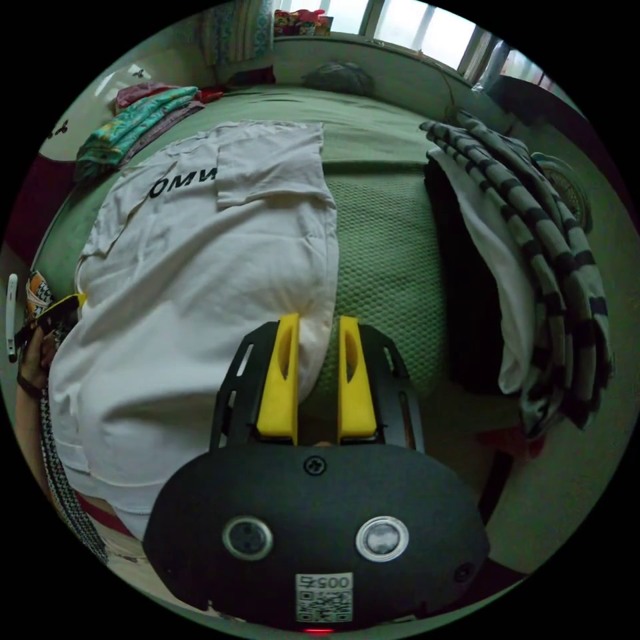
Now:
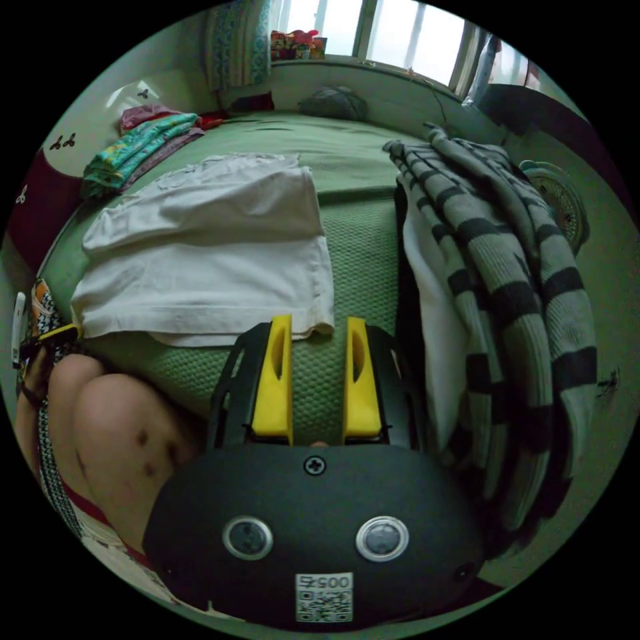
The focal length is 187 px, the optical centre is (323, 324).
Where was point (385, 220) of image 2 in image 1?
[418, 193]
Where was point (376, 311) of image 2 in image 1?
[423, 275]
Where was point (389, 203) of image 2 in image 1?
[419, 178]
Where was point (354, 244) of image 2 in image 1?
[394, 212]
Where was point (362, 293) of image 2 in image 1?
[409, 258]
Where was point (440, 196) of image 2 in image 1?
[504, 183]
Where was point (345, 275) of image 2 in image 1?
[391, 240]
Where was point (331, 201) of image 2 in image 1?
[365, 170]
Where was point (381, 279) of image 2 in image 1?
[423, 246]
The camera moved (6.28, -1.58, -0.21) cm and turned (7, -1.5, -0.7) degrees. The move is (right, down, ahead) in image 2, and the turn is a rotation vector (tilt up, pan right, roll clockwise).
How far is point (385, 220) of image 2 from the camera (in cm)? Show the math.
Same point in image 1: (418, 193)
Lens distortion: too large to triangulate
Depth by eye ≈ 25.3 cm
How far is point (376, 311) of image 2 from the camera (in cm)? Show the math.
Same point in image 1: (423, 275)
Lens distortion: too large to triangulate
Depth by eye ≈ 19.5 cm
